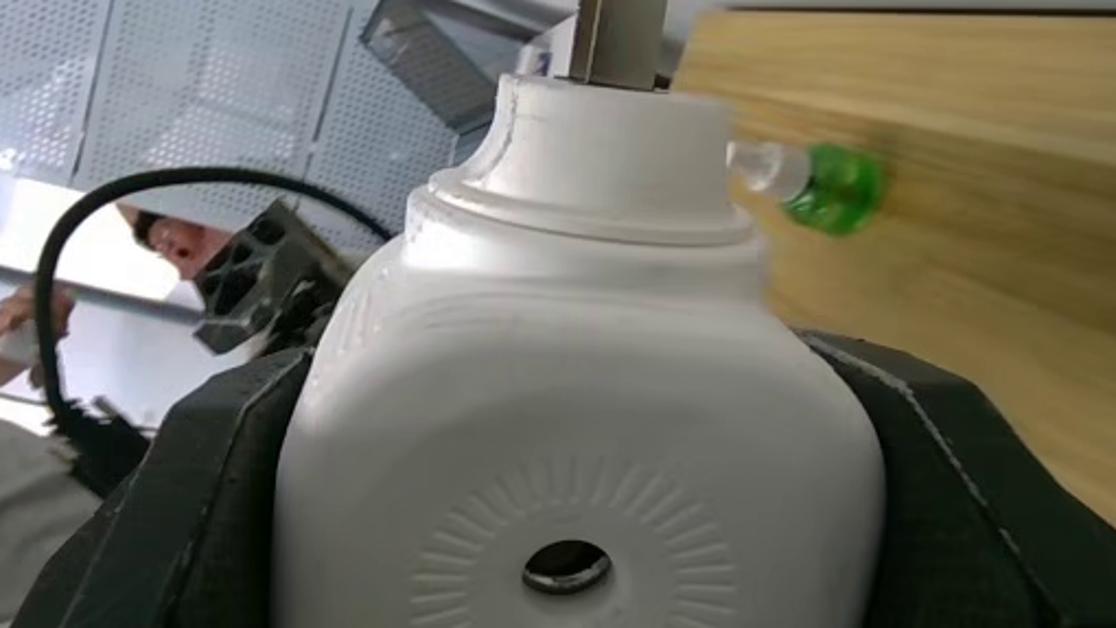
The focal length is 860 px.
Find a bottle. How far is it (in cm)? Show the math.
Position in the image: (576, 530)
Edge pixels: (285, 440), (876, 440)
Apparent size = 876 - 285 = 591 px
Real size: about 5.3 cm
Distance = focal length * real size / apparent size = 860 * 5.3 / 591 = 7.7 cm
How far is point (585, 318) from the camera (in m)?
0.072
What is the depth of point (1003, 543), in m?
0.061
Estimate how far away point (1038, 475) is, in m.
0.066
